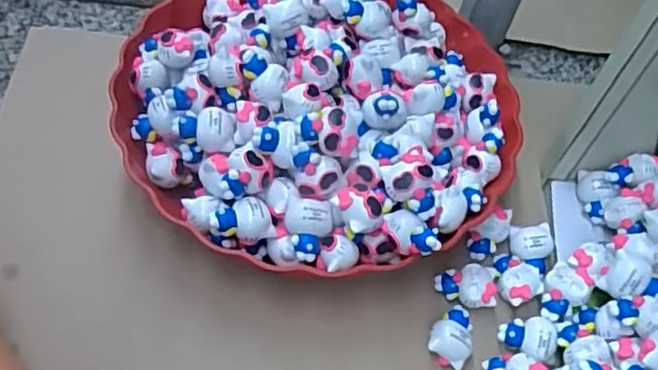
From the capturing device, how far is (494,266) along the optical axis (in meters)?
0.390

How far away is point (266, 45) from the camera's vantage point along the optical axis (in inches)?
15.78

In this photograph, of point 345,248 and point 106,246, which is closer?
point 345,248

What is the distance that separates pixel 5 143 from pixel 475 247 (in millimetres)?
303

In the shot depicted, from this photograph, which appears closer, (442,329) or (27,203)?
(442,329)

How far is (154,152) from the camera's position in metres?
0.388

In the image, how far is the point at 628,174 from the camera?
393 millimetres

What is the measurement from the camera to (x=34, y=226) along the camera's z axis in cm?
38.3

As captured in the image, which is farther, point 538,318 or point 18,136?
point 18,136

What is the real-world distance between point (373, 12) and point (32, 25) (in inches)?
9.75

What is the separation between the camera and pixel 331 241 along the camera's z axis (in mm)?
346

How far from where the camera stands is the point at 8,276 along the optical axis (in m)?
0.367

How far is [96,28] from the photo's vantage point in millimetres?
488

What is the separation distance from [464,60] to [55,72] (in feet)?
0.919

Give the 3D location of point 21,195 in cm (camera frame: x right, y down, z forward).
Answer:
(-18.5, 0.7, 39.5)

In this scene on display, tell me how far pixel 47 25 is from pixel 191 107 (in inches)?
7.06

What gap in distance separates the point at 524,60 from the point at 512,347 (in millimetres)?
246

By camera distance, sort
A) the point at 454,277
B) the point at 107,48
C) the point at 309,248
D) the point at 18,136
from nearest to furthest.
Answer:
1. the point at 309,248
2. the point at 454,277
3. the point at 18,136
4. the point at 107,48

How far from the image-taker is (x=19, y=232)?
1.249 feet

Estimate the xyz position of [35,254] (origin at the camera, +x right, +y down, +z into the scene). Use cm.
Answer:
(-16.9, 4.1, 37.5)

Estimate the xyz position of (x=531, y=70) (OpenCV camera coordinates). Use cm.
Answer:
(15.6, -8.6, 50.9)

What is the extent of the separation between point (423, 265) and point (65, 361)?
0.208 metres

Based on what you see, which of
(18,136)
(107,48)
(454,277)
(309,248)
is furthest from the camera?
(107,48)
